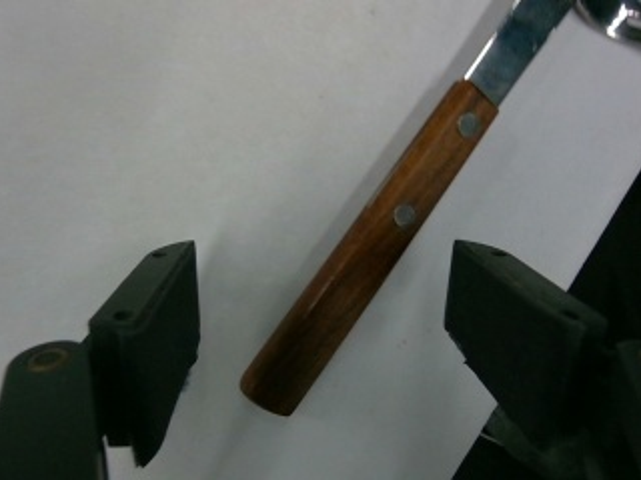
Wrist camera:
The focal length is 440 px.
### Please determine whether the surface at (419, 235) is closer to the camera than the surface at (171, 259). Return a boolean.
false

### 5 cm — is the surface at (541, 241) closer than that to the camera? Return a boolean.
false

### Please give distance of the surface at (171, 259) from the surface at (187, 157).
approximately 3.8 cm

